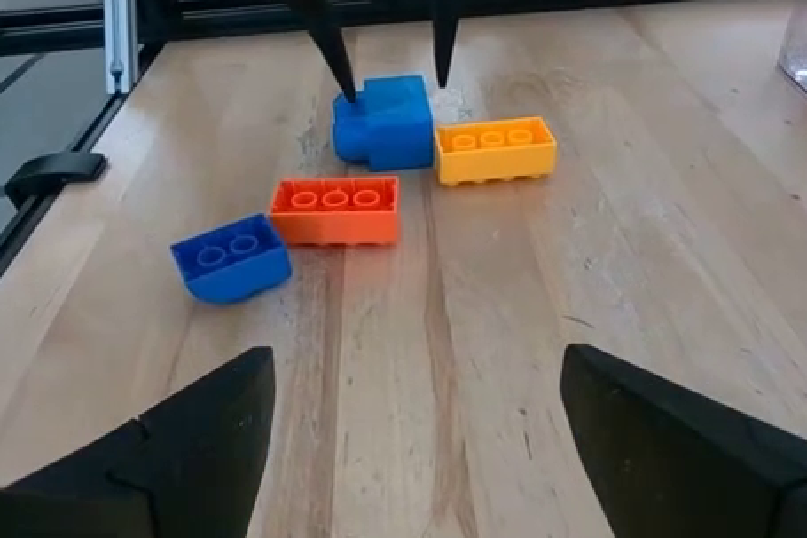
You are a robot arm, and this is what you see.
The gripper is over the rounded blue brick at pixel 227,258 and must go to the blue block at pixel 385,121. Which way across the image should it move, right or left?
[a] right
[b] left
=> a
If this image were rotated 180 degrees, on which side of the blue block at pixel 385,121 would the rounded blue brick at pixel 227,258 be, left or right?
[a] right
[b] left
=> a
